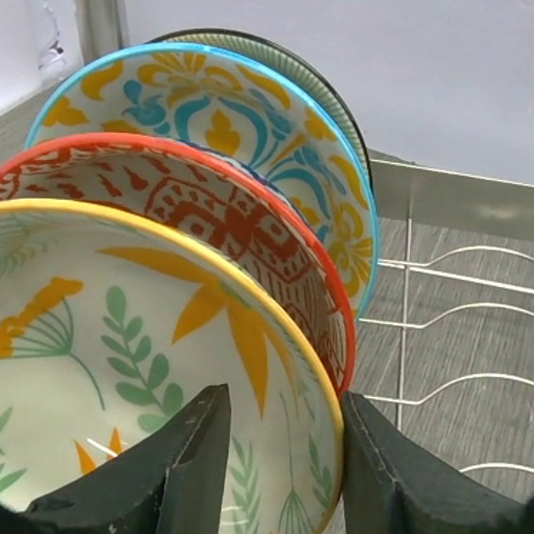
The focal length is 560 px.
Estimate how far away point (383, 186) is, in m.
0.260
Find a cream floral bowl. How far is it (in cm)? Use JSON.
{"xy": [199, 94], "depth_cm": 18.4}
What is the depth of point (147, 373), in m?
0.178
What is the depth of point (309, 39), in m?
0.442
